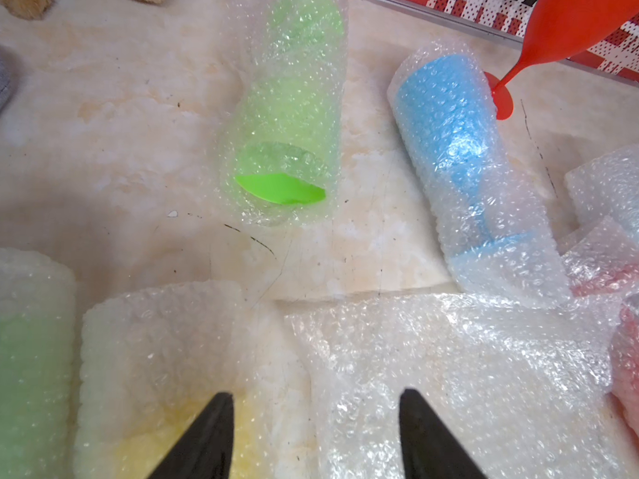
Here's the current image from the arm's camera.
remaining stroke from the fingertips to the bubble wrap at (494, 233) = 0.17 m
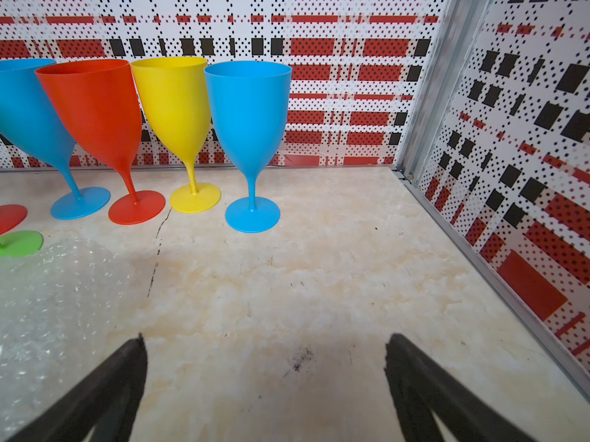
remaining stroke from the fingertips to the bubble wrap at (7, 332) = 0.09 m
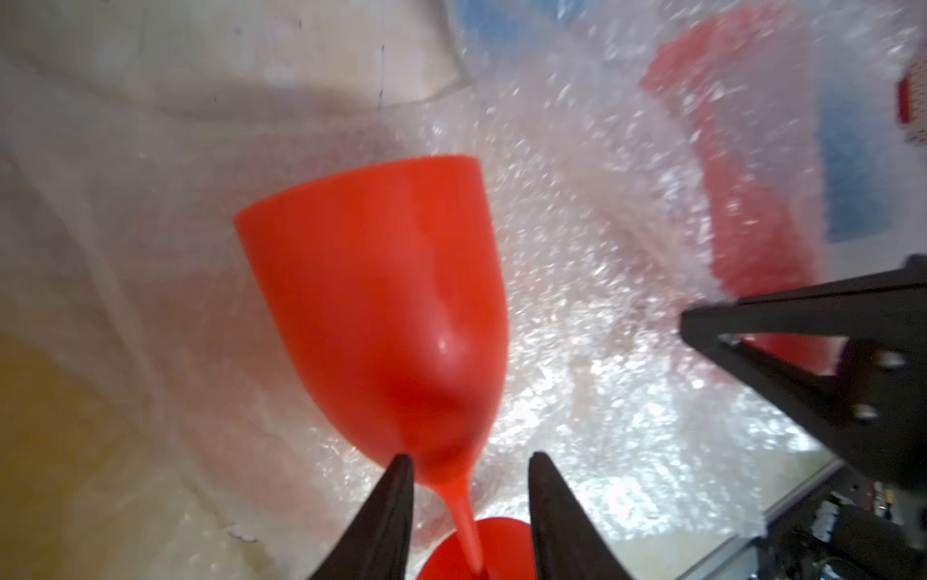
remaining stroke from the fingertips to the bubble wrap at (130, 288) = 0.05 m
